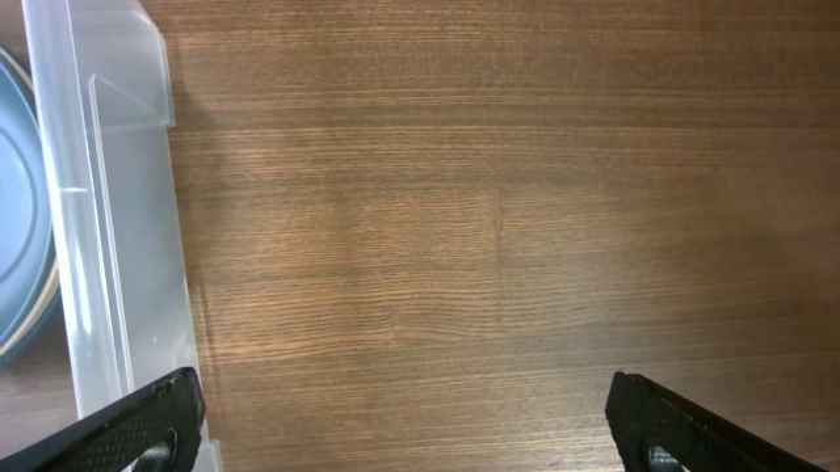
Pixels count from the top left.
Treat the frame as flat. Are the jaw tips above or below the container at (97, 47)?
below
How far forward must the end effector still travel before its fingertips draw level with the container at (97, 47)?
10.8 cm
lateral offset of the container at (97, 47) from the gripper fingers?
12.6 cm to the left
